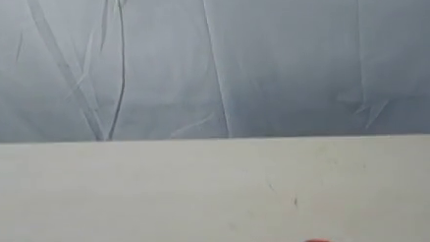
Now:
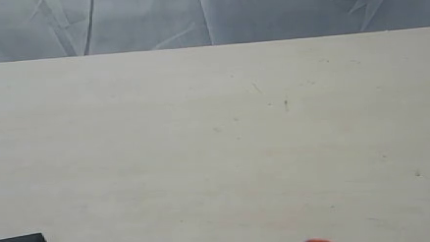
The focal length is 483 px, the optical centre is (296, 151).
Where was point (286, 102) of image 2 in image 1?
[295, 202]
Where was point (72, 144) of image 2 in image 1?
[99, 232]
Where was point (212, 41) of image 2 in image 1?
[229, 133]
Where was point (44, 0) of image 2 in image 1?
[79, 86]
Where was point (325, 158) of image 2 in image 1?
out of view
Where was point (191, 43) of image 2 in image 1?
[209, 131]
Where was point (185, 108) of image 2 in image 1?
[203, 202]
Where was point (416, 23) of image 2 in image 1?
[416, 126]
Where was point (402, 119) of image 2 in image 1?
[399, 226]
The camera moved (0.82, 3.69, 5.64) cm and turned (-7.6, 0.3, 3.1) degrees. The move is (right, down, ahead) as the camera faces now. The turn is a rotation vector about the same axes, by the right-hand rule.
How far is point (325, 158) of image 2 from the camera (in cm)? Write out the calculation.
Same point in image 1: out of view, so can't triangulate
Depth by eye: about 44.0 cm
